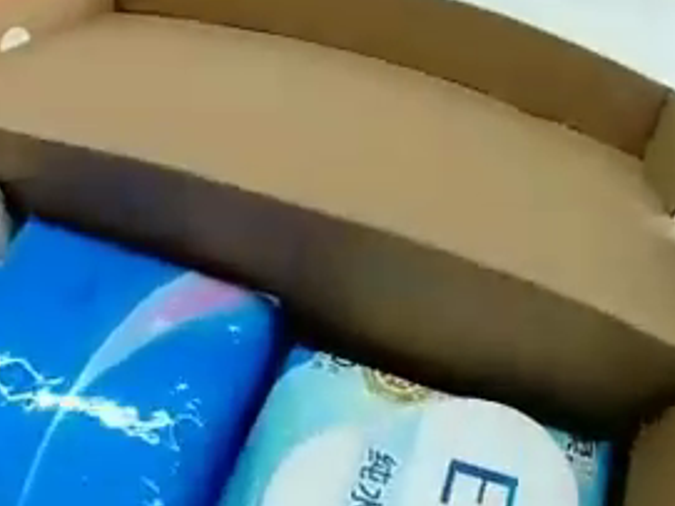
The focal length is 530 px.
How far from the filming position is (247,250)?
13.3cm

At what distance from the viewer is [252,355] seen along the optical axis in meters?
0.132

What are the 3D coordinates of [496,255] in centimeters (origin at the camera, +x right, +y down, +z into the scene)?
(3.5, 0.0, 11.4)

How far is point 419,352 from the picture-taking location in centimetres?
13.5

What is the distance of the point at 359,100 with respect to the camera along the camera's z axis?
0.181 meters

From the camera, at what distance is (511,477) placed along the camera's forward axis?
109 millimetres

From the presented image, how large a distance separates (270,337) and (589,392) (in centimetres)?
8.5

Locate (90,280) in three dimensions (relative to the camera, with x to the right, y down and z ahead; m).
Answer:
(-0.070, 0.006, 0.137)

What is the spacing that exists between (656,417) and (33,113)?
20.0 centimetres

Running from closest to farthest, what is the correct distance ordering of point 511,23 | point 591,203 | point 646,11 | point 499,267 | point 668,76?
point 499,267, point 591,203, point 511,23, point 668,76, point 646,11

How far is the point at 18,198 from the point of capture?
15.4cm

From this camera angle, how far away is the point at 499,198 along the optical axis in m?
0.139

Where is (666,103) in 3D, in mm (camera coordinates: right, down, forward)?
(148, -75, 202)

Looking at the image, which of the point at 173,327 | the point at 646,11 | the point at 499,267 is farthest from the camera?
the point at 646,11

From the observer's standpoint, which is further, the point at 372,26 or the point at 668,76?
the point at 668,76

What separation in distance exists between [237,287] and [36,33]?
189mm

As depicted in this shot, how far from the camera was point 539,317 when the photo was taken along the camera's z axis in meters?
0.112

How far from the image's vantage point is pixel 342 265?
125 millimetres

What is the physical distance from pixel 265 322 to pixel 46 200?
0.272 ft

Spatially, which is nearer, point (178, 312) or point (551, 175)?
point (178, 312)

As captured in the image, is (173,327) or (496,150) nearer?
(173,327)

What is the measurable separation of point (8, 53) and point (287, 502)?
0.736 feet

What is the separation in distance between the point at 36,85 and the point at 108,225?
0.070 meters
